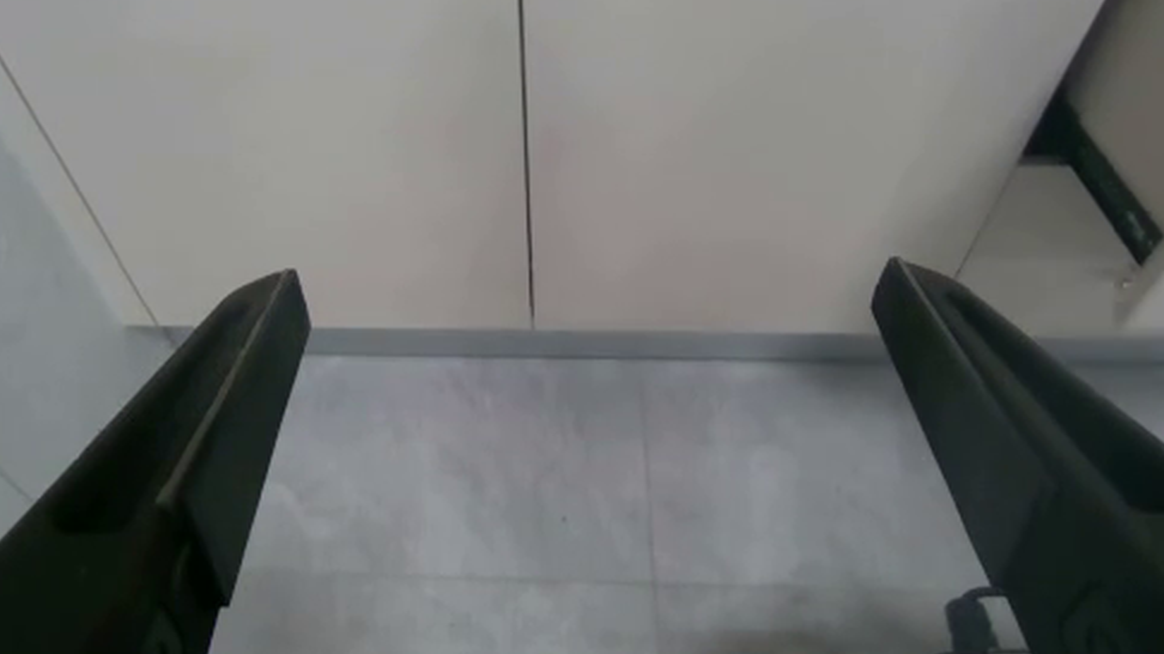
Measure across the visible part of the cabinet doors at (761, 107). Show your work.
Actual size ≈ 41.5 cm
Endpoints: (530, 107), (1043, 107)
Size in pixels = 1043 - 530 = 513 px
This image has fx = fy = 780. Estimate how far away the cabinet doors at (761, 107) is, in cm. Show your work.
Depth = focal length * actual size / size in pixels = 780 * 41.5 / 513 = 63.1 cm
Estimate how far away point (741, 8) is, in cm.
56.6
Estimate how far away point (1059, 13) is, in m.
0.564
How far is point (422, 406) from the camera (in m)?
0.943
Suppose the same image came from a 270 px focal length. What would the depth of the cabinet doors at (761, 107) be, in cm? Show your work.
Depth = focal length * actual size / size in pixels = 270 * 41.5 / 513 = 21.8 cm
